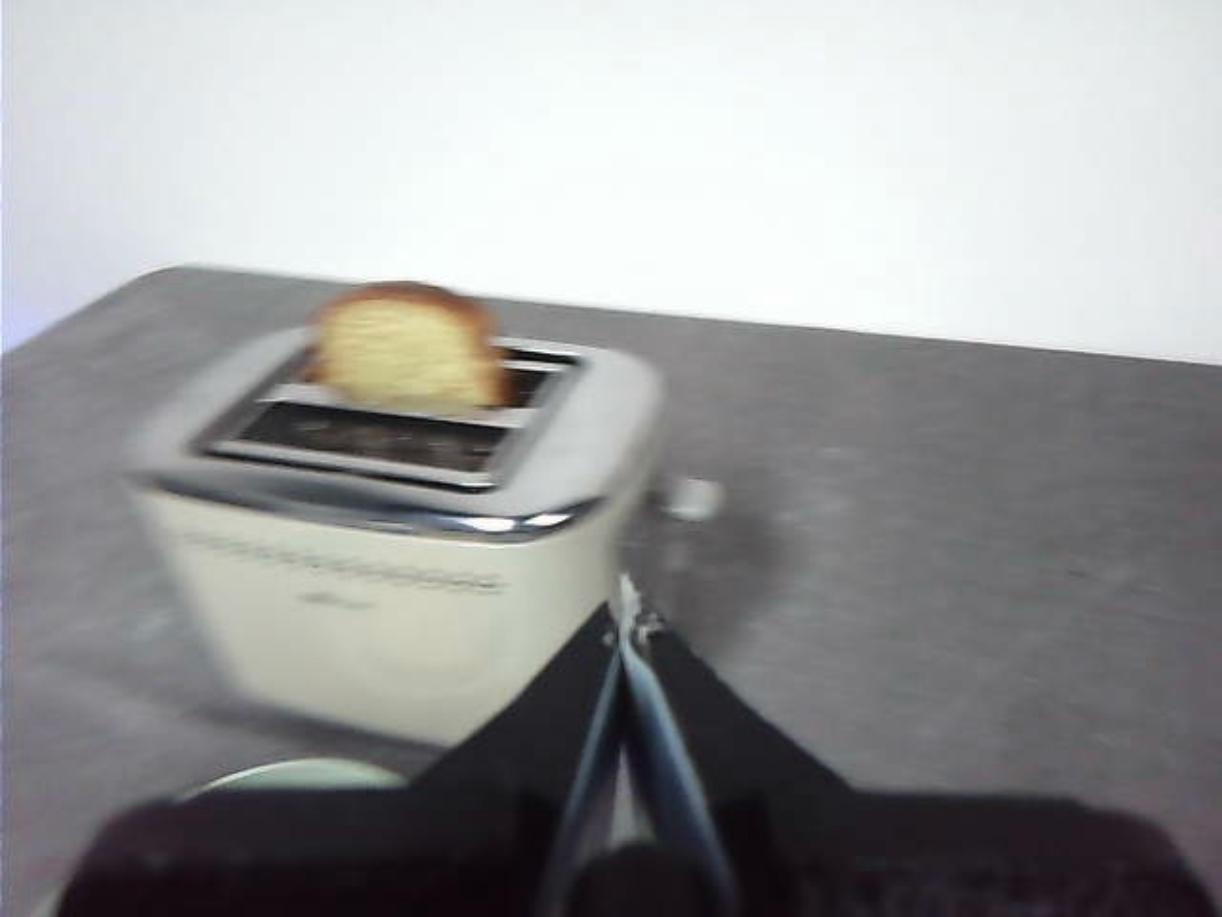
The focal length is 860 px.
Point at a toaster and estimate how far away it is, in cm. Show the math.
Location: (384, 568)
Edges: (135, 494), (617, 559)
Apparent size = sqrt((617 - 135)**2 + (559 - 494)**2) = 486 px
Actual size ~ 22.6 cm
Distance from the camera = focal length * actual size / apparent size = 860 * 22.6 / 486 = 40.0 cm
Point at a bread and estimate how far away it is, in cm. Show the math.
Location: (401, 344)
Edges: (317, 339), (496, 350)
Apparent size = sqrt((496 - 317)**2 + (350 - 339)**2) = 179 px
Actual size ~ 8.9 cm
Distance from the camera = focal length * actual size / apparent size = 860 * 8.9 / 179 = 42.8 cm
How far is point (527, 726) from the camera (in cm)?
9.0
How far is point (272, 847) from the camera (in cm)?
5.3
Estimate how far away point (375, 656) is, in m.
0.421
